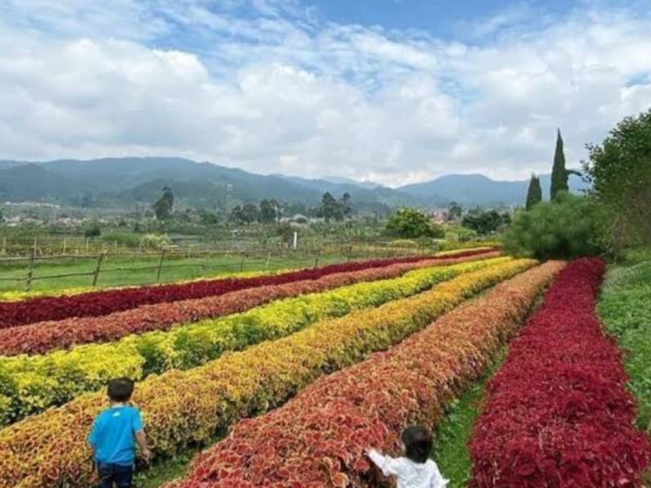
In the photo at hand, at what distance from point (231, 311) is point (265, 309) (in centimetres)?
215

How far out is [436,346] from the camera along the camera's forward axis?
312 inches

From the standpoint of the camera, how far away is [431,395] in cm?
624

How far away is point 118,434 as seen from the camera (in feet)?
15.7

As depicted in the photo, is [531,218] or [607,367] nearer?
[607,367]

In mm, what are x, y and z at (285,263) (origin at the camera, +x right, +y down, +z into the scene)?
(-2475, 1237, 37315)

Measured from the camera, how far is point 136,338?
347 inches

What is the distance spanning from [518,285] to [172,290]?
962 centimetres

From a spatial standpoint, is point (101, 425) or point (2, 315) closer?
point (101, 425)

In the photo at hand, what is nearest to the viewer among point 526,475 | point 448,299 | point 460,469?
point 526,475

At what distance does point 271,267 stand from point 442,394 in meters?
27.9

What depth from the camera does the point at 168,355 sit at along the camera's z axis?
27.5ft

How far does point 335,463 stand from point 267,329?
22.6ft

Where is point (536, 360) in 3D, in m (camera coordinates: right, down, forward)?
(2.47, 1.36, 6.81)

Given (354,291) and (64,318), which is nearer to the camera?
(64,318)

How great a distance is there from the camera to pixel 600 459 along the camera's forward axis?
12.4 feet

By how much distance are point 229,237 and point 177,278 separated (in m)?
48.5

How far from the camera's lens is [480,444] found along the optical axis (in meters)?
4.36

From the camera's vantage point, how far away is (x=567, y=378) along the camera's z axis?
5740 millimetres

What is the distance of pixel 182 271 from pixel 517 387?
86.2 ft

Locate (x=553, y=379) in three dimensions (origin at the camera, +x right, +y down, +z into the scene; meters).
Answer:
(2.26, 1.35, 5.78)

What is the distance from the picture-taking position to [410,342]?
828cm

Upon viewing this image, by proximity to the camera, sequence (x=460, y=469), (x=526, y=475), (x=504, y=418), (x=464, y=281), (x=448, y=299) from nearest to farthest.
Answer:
(x=526, y=475), (x=504, y=418), (x=460, y=469), (x=448, y=299), (x=464, y=281)
